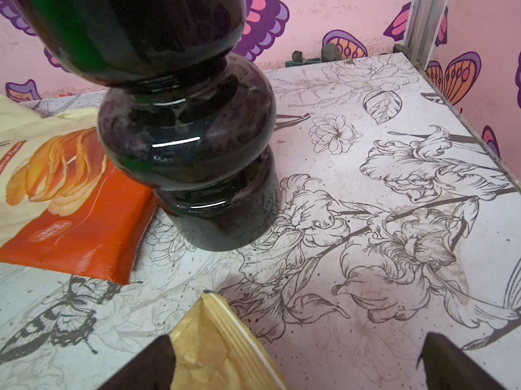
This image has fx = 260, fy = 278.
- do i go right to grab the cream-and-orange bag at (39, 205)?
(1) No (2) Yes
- 1
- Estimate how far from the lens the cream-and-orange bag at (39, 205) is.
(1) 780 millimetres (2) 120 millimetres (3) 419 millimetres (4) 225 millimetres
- 4
